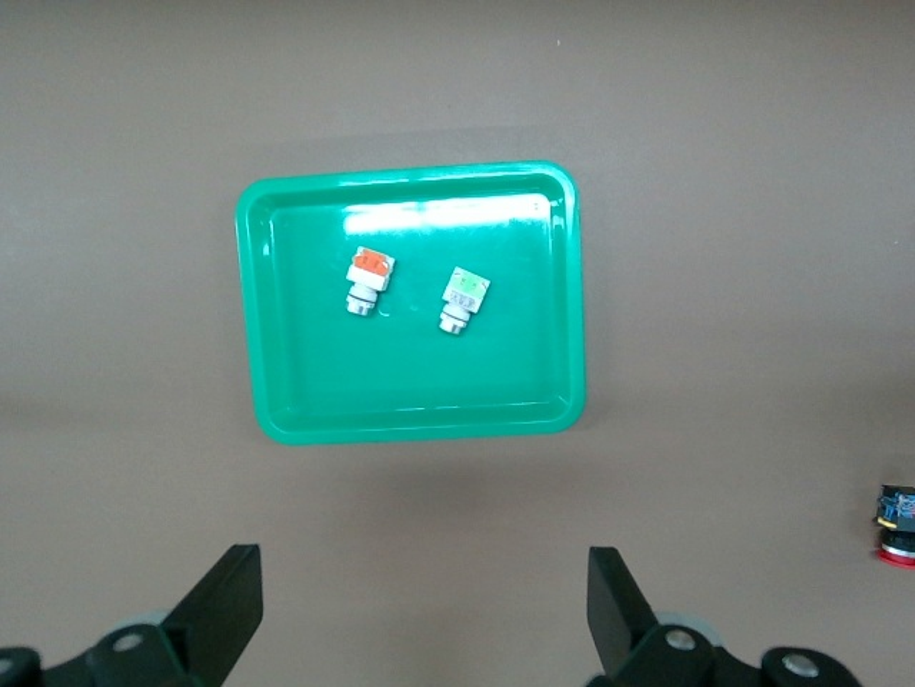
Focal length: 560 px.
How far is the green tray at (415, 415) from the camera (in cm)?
54.7
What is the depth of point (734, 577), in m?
0.595
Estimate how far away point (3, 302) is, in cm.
58.2
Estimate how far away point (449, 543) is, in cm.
59.9
